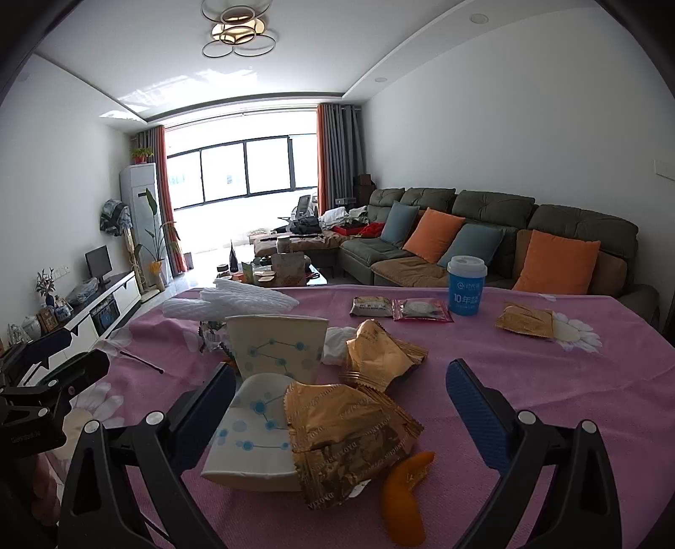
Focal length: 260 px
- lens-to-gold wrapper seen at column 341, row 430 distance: 0.4ft
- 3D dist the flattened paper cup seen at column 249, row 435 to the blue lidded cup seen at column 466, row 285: 1.0ft
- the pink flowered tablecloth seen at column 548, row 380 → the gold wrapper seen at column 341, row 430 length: 0.7ft
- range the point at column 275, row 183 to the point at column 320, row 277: 12.2ft
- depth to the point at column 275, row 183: 14.8ft
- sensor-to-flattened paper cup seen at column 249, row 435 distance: 0.5ft
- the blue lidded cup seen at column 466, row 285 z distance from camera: 1.1ft
